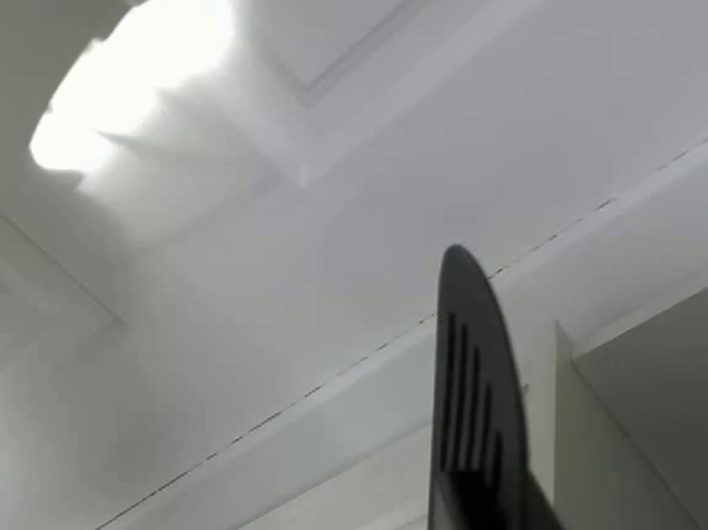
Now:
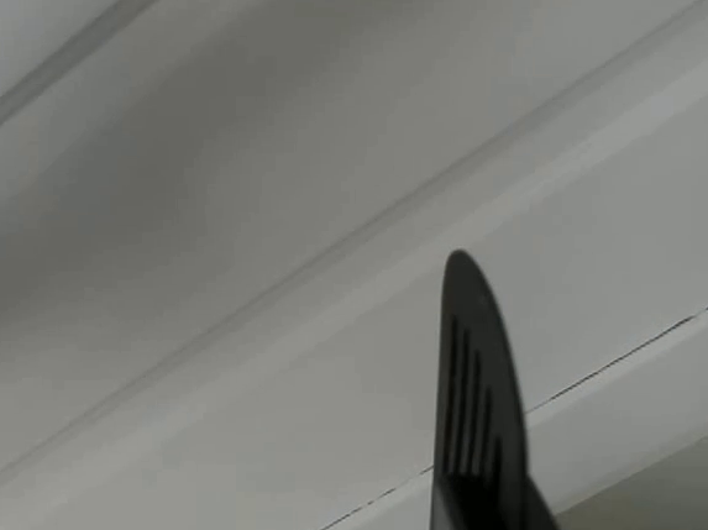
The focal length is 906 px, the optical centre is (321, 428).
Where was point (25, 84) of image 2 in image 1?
out of view
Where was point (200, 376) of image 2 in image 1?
out of view
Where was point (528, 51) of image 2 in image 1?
out of view
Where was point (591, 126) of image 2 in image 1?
out of view
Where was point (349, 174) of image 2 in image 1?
out of view
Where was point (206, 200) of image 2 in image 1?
out of view
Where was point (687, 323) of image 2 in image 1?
out of view
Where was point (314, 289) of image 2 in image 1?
out of view
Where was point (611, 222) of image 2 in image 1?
out of view
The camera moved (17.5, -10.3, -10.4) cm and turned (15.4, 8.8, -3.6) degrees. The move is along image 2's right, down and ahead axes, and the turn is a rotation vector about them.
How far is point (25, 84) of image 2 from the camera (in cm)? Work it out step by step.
In image 1: out of view, so can't triangulate
Estimated depth ≈ 52.2 cm
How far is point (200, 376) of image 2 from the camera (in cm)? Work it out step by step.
In image 1: out of view, so can't triangulate
Estimated depth ≈ 58.7 cm
